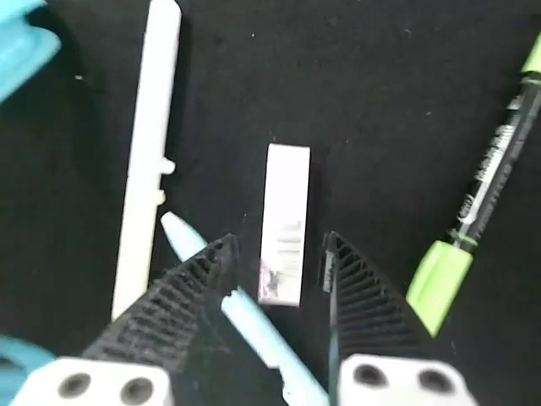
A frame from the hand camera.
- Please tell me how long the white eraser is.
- Approx. 6.5 cm
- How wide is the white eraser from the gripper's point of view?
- Approx. 1.8 cm
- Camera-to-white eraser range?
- Approx. 15.6 cm
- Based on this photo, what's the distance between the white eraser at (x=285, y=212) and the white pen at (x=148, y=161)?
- Approx. 6.0 cm
